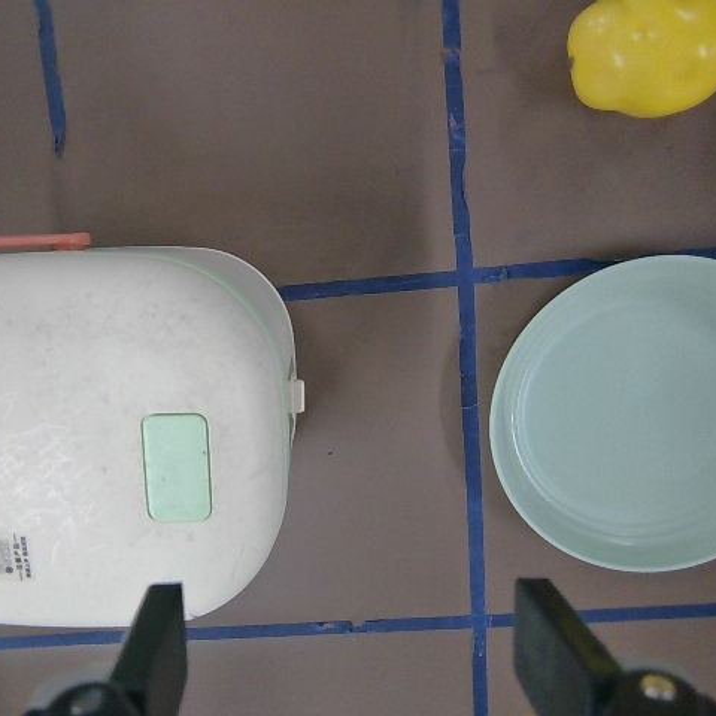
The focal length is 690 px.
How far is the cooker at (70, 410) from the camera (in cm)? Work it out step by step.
Actual size ~ 16.1 cm
Opposite edges: (70, 251), (70, 627)
Apparent size = 627 - 251 = 376 px
Distance = focal length * actual size / apparent size = 690 * 16.1 / 376 = 29.5 cm
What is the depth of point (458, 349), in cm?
44.1
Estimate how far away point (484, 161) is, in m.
0.416
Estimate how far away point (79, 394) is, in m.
0.269
